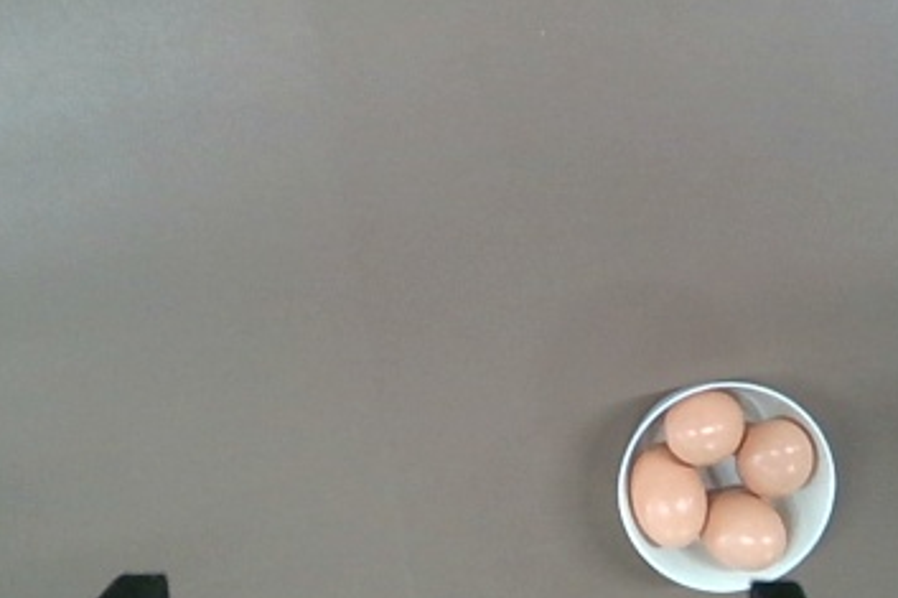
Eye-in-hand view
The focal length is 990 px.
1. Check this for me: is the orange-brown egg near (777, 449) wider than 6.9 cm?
No
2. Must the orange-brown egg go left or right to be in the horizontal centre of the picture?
Left
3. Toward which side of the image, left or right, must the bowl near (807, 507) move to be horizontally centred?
Left
